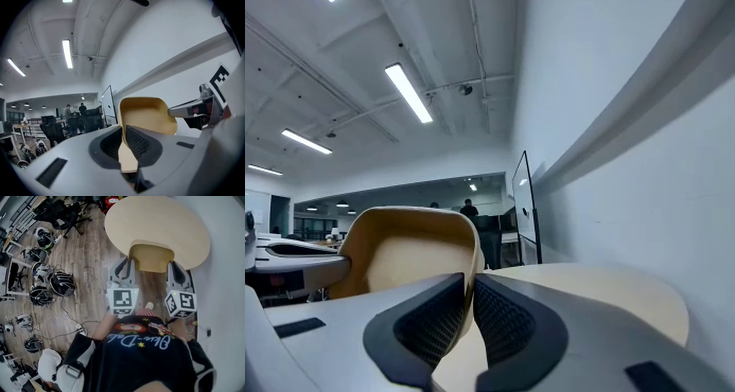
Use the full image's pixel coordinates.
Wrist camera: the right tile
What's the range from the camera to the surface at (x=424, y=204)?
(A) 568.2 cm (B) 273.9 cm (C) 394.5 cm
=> (A)
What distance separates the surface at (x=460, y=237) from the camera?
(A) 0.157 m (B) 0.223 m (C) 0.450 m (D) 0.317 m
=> (A)
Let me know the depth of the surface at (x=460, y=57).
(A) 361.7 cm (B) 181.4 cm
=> (B)
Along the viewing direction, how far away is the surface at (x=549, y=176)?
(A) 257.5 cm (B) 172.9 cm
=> (B)
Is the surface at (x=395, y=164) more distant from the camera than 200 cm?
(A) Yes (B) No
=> (A)
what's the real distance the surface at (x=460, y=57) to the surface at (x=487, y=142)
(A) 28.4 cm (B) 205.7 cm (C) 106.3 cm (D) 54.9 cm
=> (B)
